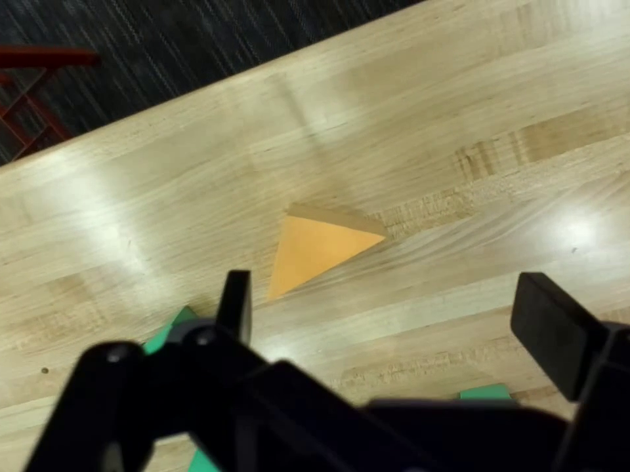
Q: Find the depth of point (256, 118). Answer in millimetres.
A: Approx. 361mm
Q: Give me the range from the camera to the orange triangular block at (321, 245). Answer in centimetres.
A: Approx. 34.6cm
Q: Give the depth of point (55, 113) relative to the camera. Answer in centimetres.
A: Approx. 131.6cm
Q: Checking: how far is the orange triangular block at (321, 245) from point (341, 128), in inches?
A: Approx. 3.5in
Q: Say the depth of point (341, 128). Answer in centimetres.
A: Approx. 35.9cm
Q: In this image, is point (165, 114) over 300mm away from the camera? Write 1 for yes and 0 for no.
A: 1
